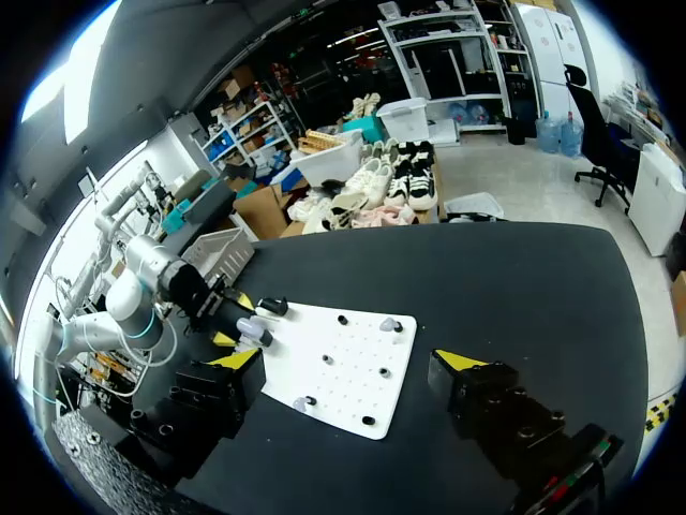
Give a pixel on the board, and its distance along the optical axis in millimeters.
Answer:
[354,397], 236 millimeters

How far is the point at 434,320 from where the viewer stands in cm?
27.0

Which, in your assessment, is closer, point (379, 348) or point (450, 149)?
point (379, 348)

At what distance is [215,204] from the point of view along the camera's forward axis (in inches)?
51.14

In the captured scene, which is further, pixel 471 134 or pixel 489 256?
pixel 471 134

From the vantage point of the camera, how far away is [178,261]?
292 mm

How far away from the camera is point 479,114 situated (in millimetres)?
1956

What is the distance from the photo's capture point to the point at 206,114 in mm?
3365

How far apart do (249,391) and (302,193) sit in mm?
2128

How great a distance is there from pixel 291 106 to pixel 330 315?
3.652 meters

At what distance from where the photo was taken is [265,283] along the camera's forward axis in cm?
47.0

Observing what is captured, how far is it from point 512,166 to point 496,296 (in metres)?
2.162

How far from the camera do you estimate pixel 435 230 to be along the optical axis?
372 millimetres

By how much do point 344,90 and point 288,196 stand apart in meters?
2.388

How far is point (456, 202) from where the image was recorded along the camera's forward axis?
4.865 ft

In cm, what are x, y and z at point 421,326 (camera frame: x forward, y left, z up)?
(27.1, -9.4, -7.3)

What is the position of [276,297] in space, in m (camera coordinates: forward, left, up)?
(0.424, 0.140, -0.055)

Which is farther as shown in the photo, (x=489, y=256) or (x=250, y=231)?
(x=250, y=231)
